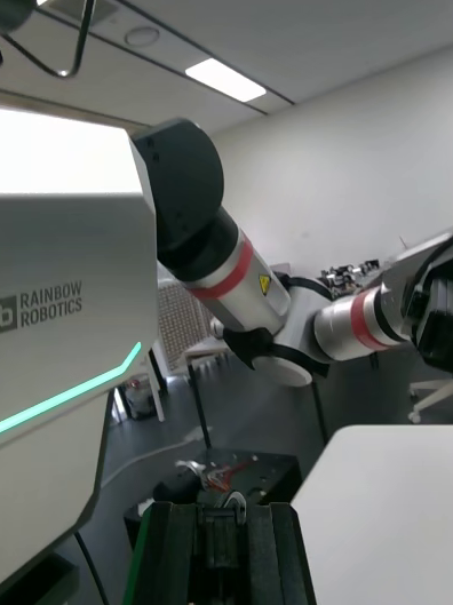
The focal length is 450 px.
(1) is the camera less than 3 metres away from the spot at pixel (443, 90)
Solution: no
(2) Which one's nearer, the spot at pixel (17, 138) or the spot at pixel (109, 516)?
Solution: the spot at pixel (17, 138)
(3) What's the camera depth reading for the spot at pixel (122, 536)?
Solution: 2.21 metres
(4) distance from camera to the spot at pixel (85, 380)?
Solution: 0.25 metres
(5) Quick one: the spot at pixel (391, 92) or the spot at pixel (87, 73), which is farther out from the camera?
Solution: the spot at pixel (391, 92)
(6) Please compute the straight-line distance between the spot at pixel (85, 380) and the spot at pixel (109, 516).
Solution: 2.51 metres
